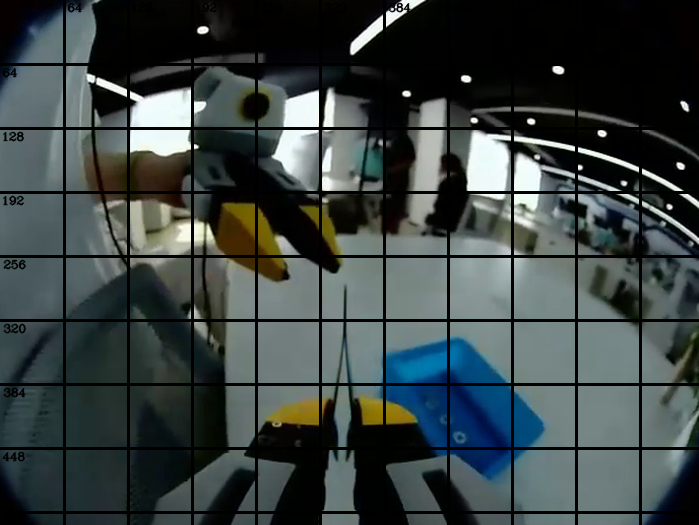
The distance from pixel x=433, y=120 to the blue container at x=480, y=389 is 391.9 centimeters.
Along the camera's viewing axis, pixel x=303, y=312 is 40.5 centimeters out.
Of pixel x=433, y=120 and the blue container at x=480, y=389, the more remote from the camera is pixel x=433, y=120.
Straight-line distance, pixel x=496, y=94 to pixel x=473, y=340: 375.6 centimeters.
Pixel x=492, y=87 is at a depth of 233.4 centimeters.
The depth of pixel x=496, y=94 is 246.0 centimeters.
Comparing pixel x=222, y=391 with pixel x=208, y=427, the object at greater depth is pixel x=222, y=391.
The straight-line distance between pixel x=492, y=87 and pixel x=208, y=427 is 392.1 centimeters.
